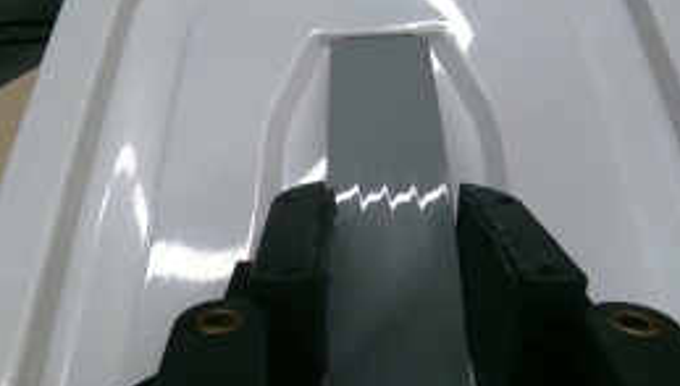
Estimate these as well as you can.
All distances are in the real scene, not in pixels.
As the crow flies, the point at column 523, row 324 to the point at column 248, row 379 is 3.7cm.
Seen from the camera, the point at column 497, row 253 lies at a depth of 8.2cm.
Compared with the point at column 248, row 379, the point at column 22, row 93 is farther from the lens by 34.5cm.
